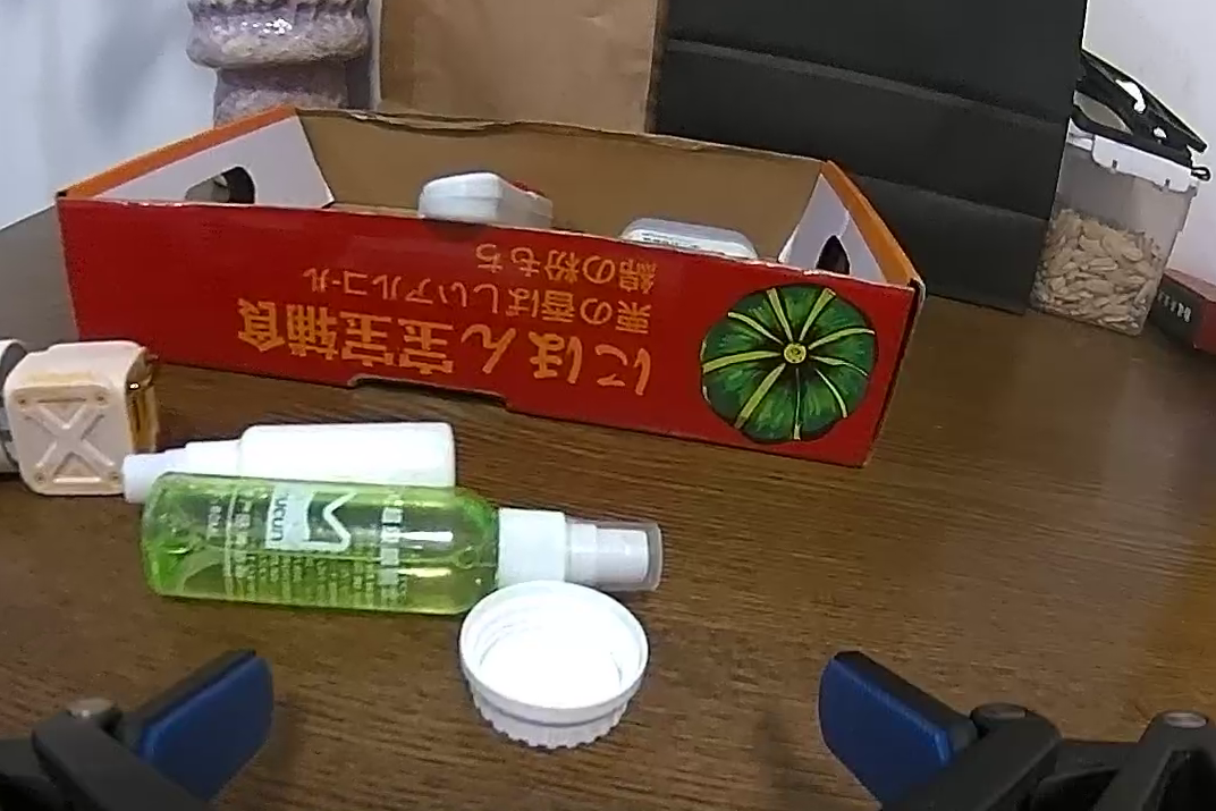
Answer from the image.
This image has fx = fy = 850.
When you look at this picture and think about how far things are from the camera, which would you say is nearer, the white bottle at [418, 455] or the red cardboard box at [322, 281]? The white bottle, I think.
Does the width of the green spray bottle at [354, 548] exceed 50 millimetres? No
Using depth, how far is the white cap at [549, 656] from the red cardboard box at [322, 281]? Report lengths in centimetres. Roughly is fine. Around 17 centimetres.
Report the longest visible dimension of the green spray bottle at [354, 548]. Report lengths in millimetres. Around 130 millimetres long.
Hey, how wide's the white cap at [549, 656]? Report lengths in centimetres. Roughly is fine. Around 4 centimetres across.
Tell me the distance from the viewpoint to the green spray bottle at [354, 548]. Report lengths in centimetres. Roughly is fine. Around 19 centimetres.
